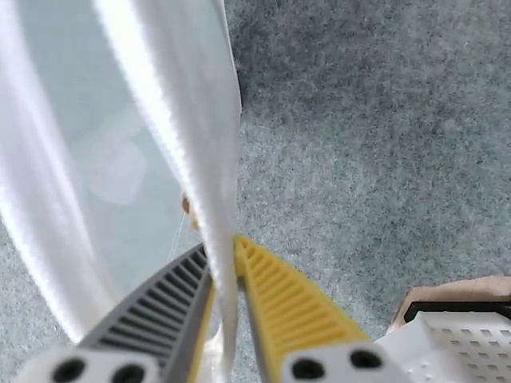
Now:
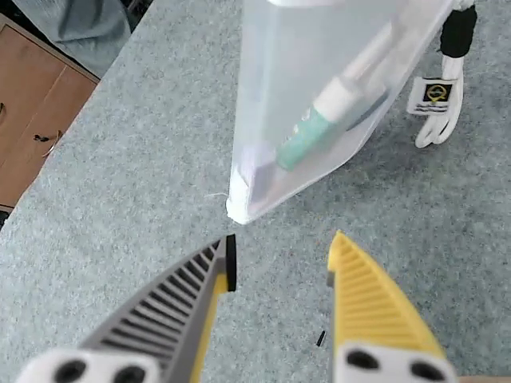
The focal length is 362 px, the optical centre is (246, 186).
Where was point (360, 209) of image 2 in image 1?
[314, 129]
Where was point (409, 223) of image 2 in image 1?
[371, 136]
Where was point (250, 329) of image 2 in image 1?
hidden
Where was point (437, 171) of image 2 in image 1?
[396, 66]
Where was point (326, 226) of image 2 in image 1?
[278, 156]
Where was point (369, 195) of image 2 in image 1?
[321, 110]
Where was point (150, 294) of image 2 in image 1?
on the gripper
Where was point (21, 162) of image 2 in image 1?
out of view
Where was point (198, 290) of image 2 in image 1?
on the gripper
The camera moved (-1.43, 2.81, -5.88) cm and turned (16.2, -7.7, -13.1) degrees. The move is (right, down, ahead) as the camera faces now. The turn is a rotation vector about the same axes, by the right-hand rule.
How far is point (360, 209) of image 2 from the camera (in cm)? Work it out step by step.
Same point in image 1: (314, 129)
Lens distortion: small
With the camera's turn undone = (314, 129) rotated by (-16.2, 7.7, 13.1) degrees = (366, 255)
Shift in y = 255 - 209 = 46 px
Pixels from centre = 255 - 186 = 69 px
Depth = (focal length * move down - pixels from centre * move ahead) / shift = (362 * 2.81 - 69 * (-5.88)) / 46 = (1017.22 - (-405.72)) / 46 = 1422.94 / 46 = 30.9 cm
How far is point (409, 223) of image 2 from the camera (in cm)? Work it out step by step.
Same point in image 1: (371, 136)
Lens distortion: small
With the camera's turn undone = (371, 136) rotated by (-16.2, 7.7, 13.1) degrees = (427, 276)
Shift in y = 276 - 223 = 53 px
Pixels from centre = 276 - 186 = 90 px
Depth = (focal length * move down - pixels from centre * move ahead) / shift = (362 * 2.81 - 90 * (-5.88)) / 53 = (1017.22 - (-529.2)) / 53 = 1546.42 / 53 = 29.2 cm
